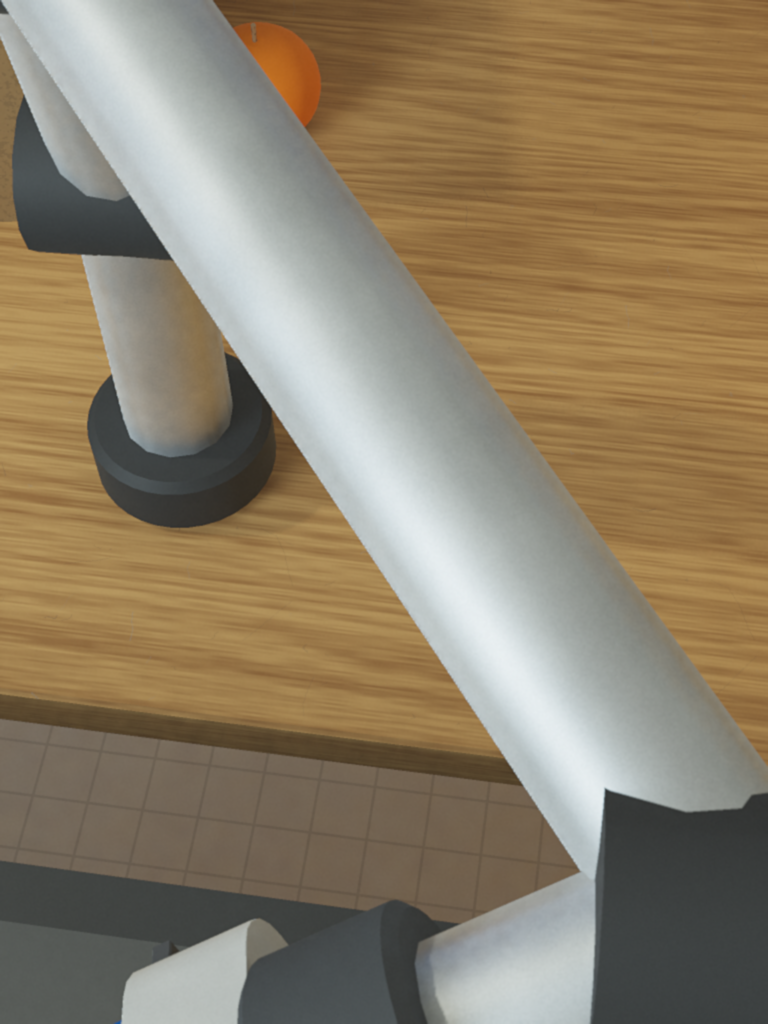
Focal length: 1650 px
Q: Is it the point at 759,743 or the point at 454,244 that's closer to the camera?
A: point at 759,743
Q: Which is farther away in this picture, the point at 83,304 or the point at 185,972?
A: point at 83,304
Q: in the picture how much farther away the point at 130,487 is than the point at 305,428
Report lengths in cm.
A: 31.5
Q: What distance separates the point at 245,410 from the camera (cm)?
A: 73.2
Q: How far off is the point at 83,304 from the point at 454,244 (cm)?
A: 18.7
